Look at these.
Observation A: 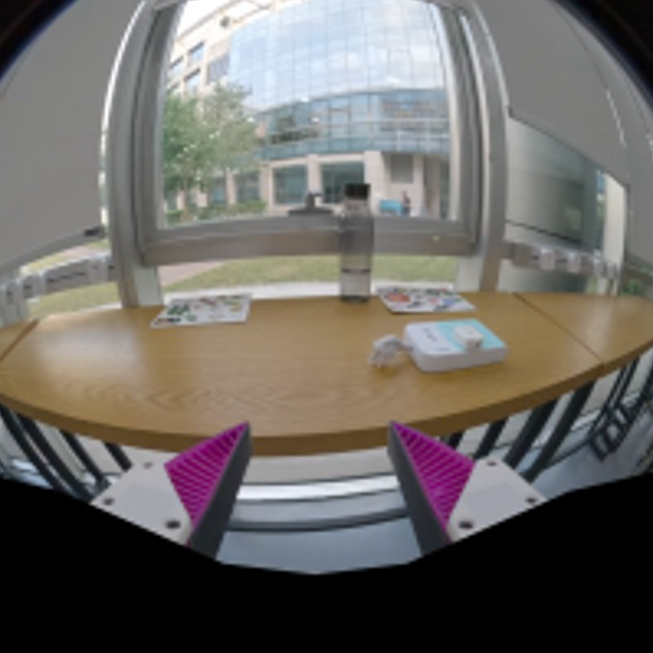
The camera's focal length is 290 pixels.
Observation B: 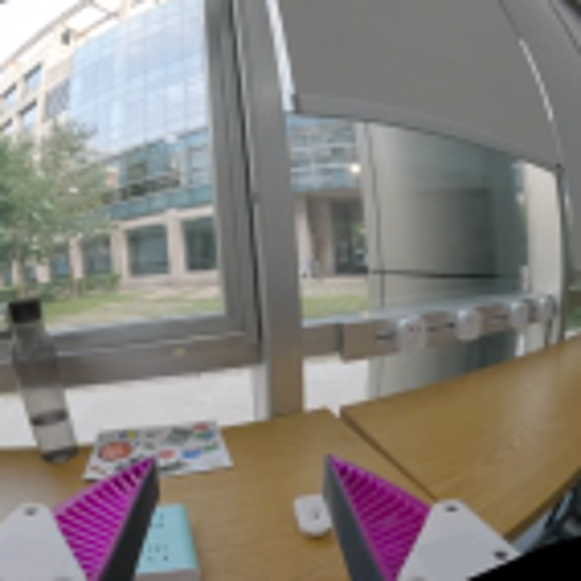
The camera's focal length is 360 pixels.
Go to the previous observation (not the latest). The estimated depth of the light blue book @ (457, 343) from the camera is 40.1 centimeters.
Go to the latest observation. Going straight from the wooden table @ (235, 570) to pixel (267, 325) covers 38.1 centimeters.
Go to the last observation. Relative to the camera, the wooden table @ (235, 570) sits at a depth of 25.4 centimeters.
